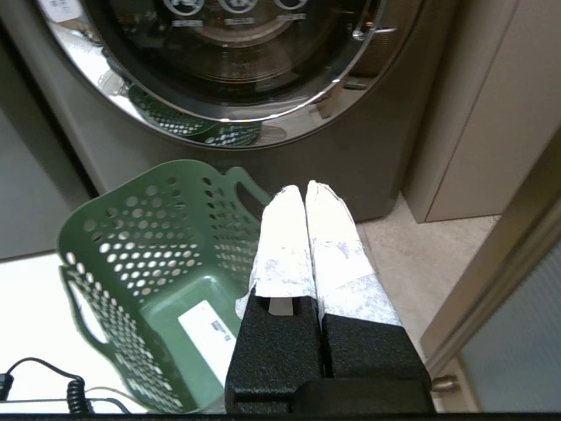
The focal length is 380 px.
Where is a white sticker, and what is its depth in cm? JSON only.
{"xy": [213, 338], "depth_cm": 73.9}
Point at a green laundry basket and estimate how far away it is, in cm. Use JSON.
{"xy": [158, 243], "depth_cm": 72.0}
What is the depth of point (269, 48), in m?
0.549
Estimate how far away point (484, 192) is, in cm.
82.0
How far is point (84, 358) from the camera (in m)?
0.733
